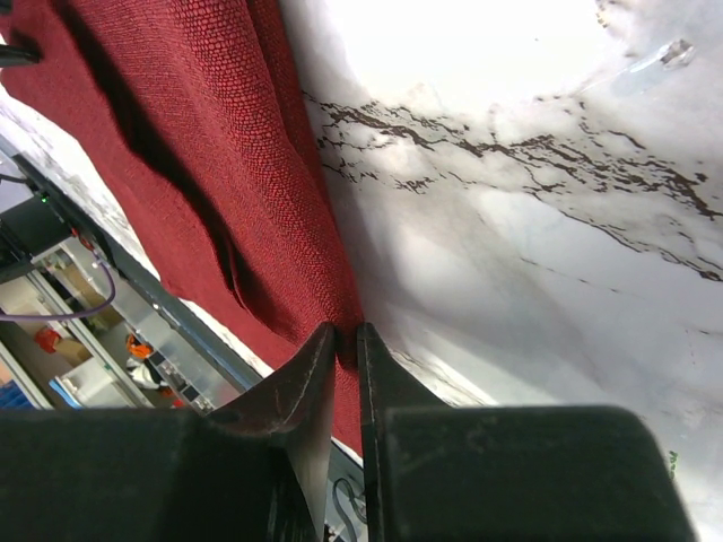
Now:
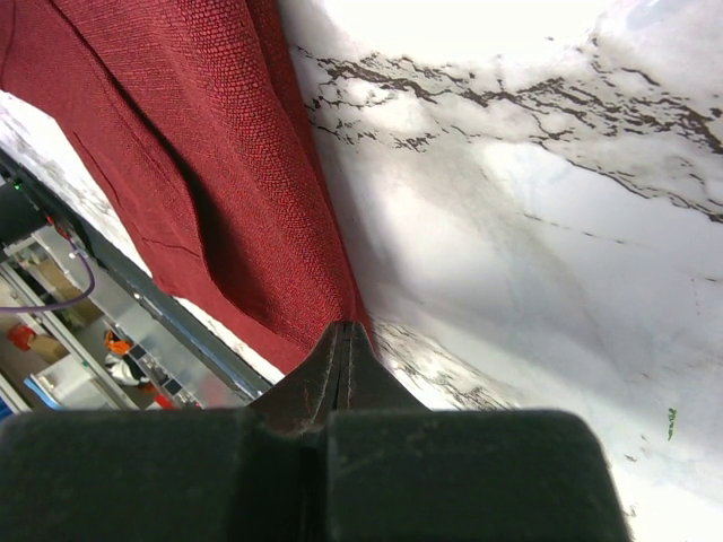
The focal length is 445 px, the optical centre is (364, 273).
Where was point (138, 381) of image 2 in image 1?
[158, 384]
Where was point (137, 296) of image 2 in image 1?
[156, 306]
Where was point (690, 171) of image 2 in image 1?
[679, 229]
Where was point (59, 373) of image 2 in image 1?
[82, 375]
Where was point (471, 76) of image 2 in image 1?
[466, 128]
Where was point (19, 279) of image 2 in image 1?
[47, 284]
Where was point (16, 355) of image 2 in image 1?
[42, 357]
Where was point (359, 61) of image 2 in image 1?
[360, 108]
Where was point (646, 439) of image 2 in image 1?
hidden
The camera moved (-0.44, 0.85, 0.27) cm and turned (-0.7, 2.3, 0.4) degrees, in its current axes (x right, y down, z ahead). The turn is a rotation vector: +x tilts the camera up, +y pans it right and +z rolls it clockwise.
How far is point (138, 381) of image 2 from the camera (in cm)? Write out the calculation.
Match in image 1: (158, 384)
Lens distortion: small
With the camera's turn undone = (158, 384) rotated by (0.7, -2.3, -0.4) degrees = (137, 382)
Shift in x = 137 - 138 = -1 px, too small to triangulate
Depth by eye ≈ 214.2 cm
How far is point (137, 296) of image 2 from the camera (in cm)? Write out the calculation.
Match in image 1: (156, 306)
Lens distortion: small
With the camera's turn undone = (156, 306) rotated by (0.7, -2.3, -0.4) degrees = (134, 303)
Shift in y = 303 - 296 = 7 px, too small to triangulate
Depth by eye ≈ 52.2 cm
